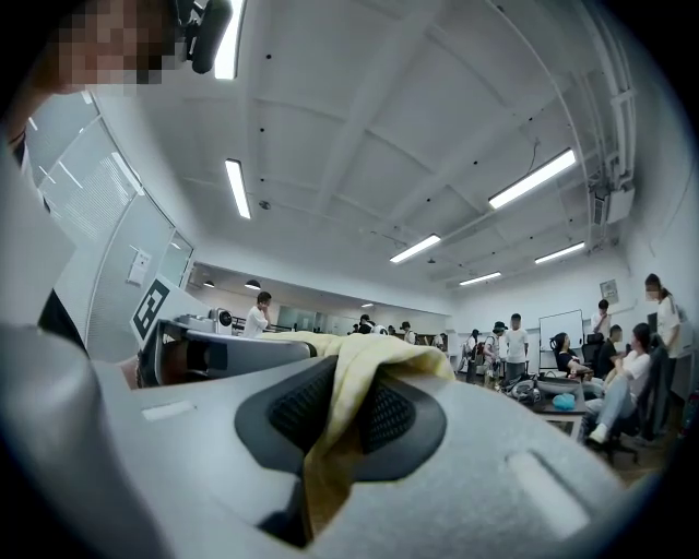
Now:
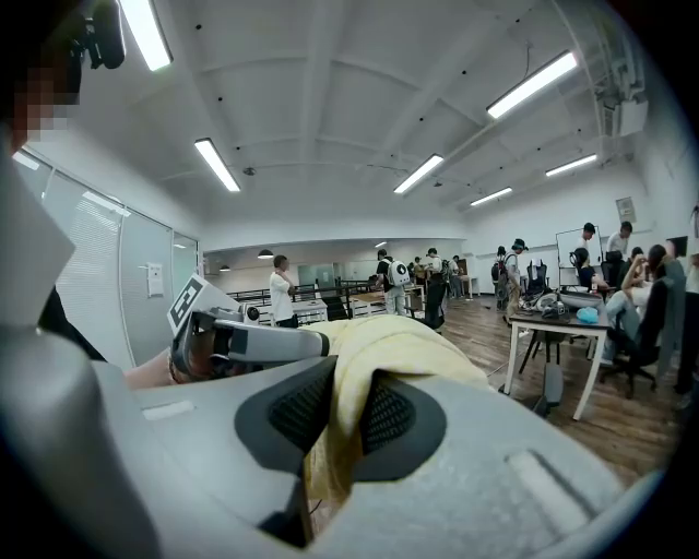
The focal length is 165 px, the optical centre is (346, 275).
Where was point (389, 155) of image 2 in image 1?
[393, 226]
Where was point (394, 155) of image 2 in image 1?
[398, 227]
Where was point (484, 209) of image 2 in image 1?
[472, 289]
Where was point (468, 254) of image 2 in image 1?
[450, 331]
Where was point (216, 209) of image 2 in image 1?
[222, 226]
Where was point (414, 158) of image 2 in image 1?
[415, 234]
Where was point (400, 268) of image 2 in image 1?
[382, 331]
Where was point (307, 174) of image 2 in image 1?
[315, 223]
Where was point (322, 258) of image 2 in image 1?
[307, 304]
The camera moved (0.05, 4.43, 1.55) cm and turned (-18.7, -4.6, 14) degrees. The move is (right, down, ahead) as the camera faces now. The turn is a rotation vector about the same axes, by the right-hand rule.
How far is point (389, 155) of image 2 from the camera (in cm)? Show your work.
In image 1: (393, 226)
Lens distortion: too large to triangulate
Estimated depth ≈ 293.8 cm
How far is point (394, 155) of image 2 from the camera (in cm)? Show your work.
In image 1: (398, 227)
Lens distortion: too large to triangulate
Estimated depth ≈ 293.2 cm
